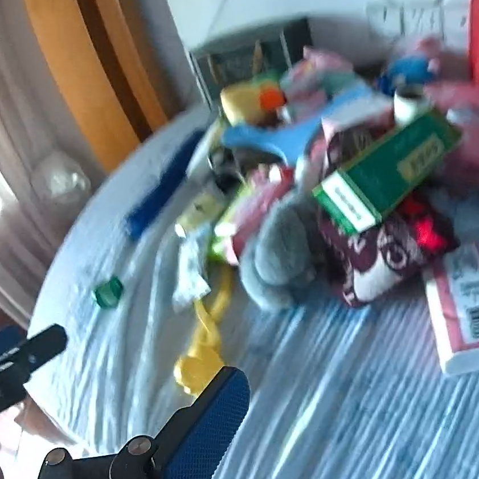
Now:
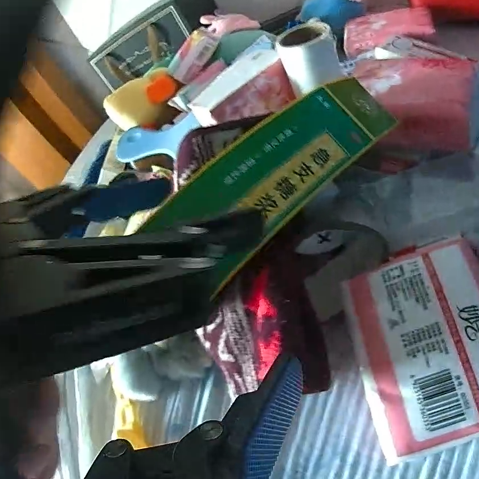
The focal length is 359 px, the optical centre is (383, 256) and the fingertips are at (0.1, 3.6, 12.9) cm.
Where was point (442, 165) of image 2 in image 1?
out of view
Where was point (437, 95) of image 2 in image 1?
out of view
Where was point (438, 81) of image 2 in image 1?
out of view
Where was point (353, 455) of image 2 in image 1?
[408, 372]
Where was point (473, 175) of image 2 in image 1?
out of view
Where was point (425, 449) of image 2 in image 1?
[471, 349]
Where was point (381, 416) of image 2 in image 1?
[443, 328]
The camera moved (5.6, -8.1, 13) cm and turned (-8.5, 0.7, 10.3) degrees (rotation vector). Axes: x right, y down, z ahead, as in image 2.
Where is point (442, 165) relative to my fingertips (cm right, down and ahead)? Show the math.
Match in image 1: out of view, so can't triangulate
Depth ≈ 28.1 cm
Right of the camera ≈ 4.8 cm
Down from the camera ≈ -7.4 cm
Offset = (right, down, depth) - fingertips = (4.8, -7.4, 28.1) - (0.1, 3.6, 12.9) = (4.7, -11.0, 15.2) cm
Is that point where the fingertips would close? no
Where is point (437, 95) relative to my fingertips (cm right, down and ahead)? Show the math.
Match in image 1: out of view, so can't triangulate
Depth ≈ 25.6 cm
Right of the camera ≈ 4.2 cm
Down from the camera ≈ -12.5 cm
Offset = (right, down, depth) - fingertips = (4.2, -12.5, 25.6) - (0.1, 3.6, 12.9) = (4.1, -16.1, 12.7) cm
Is that point where the fingertips would close? no
